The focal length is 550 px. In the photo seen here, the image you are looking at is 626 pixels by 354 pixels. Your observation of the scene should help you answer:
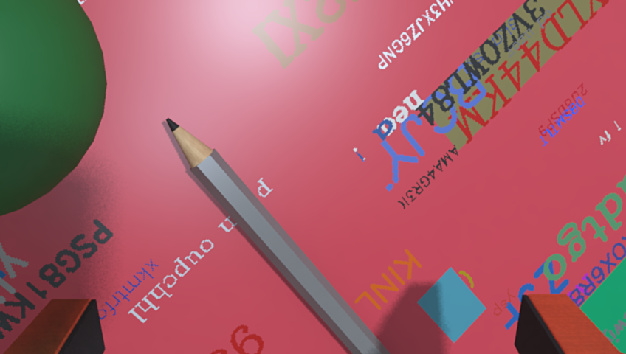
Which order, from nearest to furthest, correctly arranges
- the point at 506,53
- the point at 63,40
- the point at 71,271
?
1. the point at 63,40
2. the point at 71,271
3. the point at 506,53

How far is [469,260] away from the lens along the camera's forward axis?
0.178m

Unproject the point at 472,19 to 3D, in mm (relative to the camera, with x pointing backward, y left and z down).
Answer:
(-167, -48, -48)

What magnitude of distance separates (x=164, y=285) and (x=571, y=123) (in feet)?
0.453

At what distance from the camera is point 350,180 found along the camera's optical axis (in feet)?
0.532

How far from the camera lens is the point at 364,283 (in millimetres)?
168

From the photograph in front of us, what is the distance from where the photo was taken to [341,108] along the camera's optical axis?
6.24 inches

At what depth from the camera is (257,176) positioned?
15.4 cm

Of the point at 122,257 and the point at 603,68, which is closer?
the point at 122,257

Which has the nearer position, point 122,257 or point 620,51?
point 122,257

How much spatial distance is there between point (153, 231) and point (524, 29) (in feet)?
0.416

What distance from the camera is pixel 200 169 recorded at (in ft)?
0.463

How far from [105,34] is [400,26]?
0.265ft

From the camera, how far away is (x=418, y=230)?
171 mm

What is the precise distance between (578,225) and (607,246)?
0.015 m

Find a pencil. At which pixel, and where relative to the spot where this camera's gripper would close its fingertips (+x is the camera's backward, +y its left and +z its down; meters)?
[275,243], offset (-0.018, 0.009, -0.017)

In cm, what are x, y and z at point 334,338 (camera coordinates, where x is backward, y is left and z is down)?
(-16.7, -0.6, 4.9)

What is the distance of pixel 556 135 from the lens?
0.594ft
